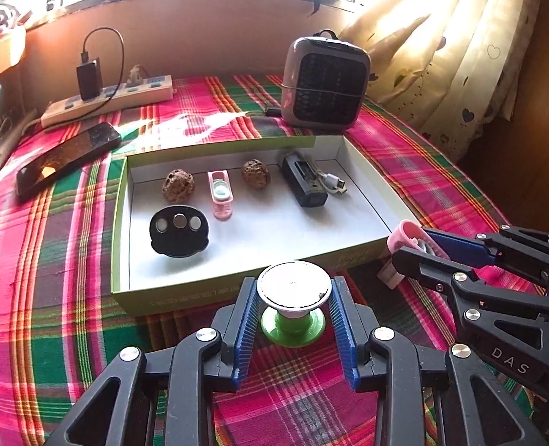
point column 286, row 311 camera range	4.0 inches
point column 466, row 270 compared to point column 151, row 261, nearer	point column 466, row 270
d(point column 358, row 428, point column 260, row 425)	2.5 inches
